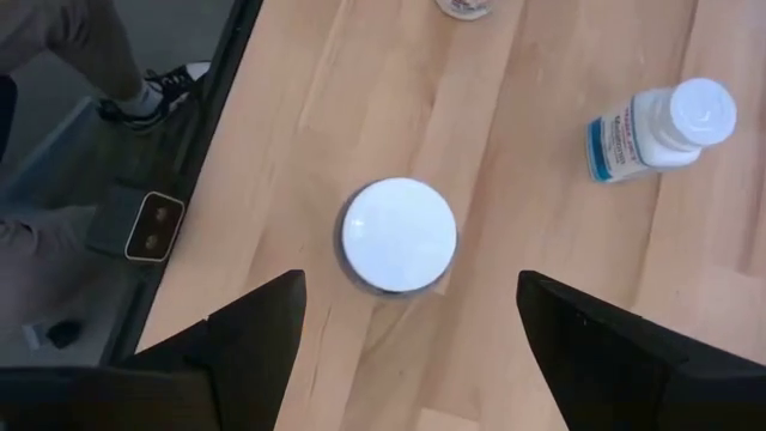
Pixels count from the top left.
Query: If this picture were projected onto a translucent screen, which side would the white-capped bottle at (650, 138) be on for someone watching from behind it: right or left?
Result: Left.
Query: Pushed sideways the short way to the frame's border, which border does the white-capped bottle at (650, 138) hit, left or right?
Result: Right.
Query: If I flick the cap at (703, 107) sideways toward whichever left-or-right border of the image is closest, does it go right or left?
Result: Right.
